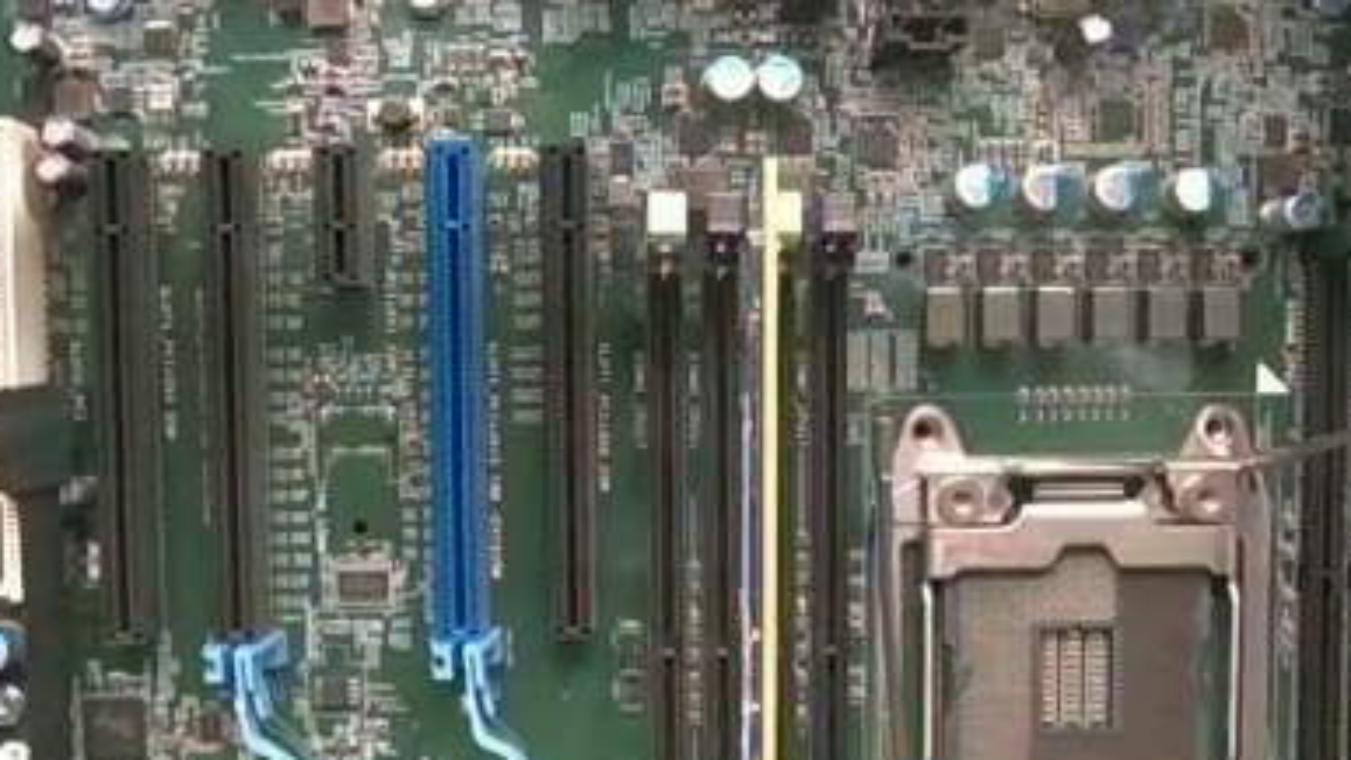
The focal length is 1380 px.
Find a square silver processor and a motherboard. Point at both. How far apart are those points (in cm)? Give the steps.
Square silver processor: pixel (1076, 614), depth: about 26.2 cm
Motherboard: pixel (663, 369), depth: about 25.9 cm
Difference in the image plane: about 9.1 cm
Depth difference = 26.2 - 25.9 = 0.3 cm
Distance = sqrt(difference in the image plane^2 + depth difference^2) = sqrt(9.1^2 + 0.3^2) = 9.1 cm
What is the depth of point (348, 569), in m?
0.26
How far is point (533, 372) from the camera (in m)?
0.26
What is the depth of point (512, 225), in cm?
25.9
